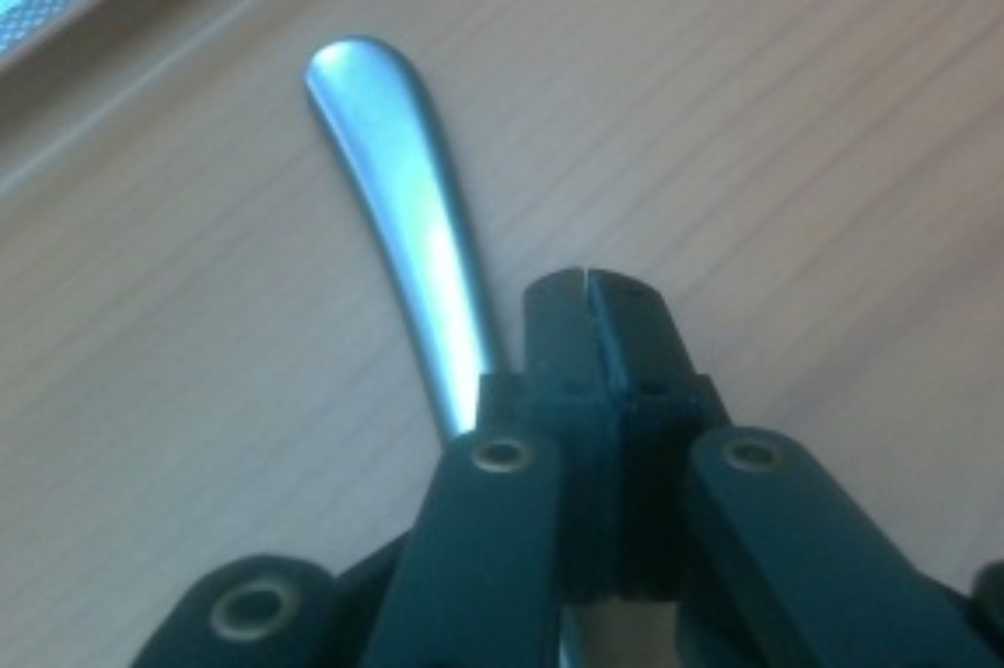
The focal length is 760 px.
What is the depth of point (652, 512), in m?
0.08
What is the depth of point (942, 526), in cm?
11.0
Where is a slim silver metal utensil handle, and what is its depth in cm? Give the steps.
Position in the image: (365, 85)
Endpoints: (383, 243), (464, 211)
Apparent size = sqrt((464 - 383)^2 + (243 - 211)^2) = 87 px
Actual size: about 1.4 cm
Distance = focal length * actual size / apparent size = 760 * 1.4 / 87 = 12.2 cm
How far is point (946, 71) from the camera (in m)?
0.13
